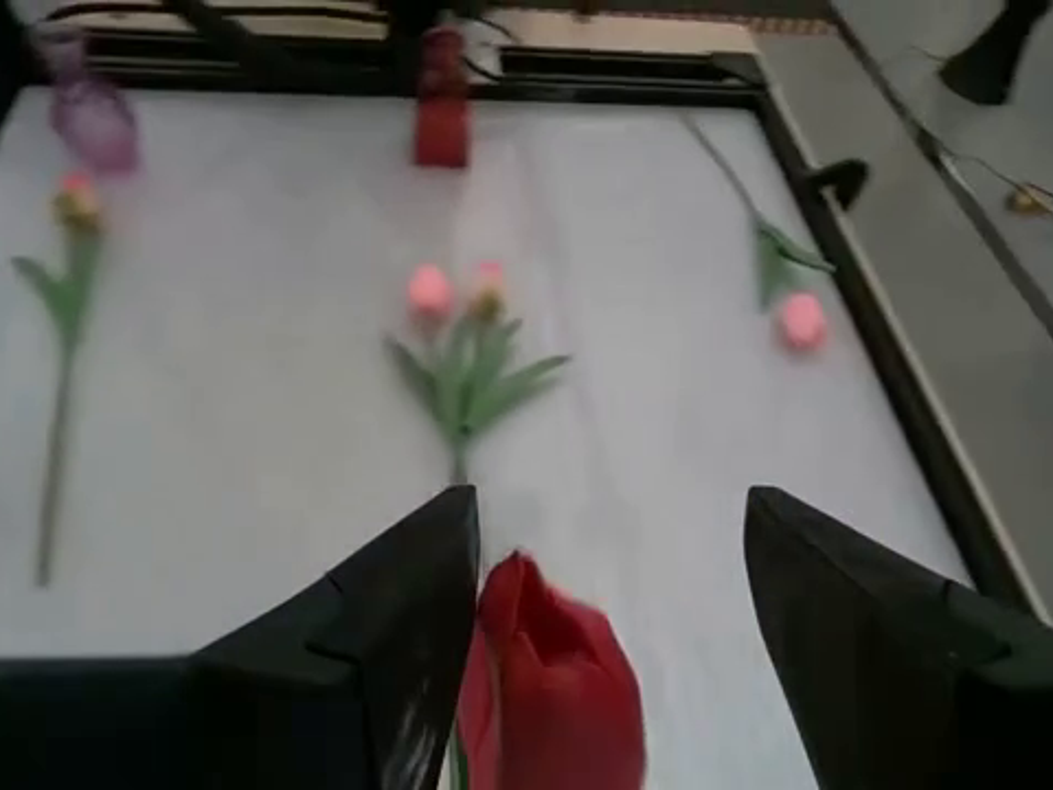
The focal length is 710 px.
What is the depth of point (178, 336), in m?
0.52
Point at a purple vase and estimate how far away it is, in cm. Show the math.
Location: (91, 113)
Endpoints: (51, 119), (108, 82)
Span in the image = √((108 − 51)² + (119 − 82)²) = 68 px
Actual span ≈ 5.7 cm
Distance = focal length × actual span / span in the image = 710 × 5.7 / 68 = 59.5 cm
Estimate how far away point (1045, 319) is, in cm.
201.9
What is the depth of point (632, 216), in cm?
66.3
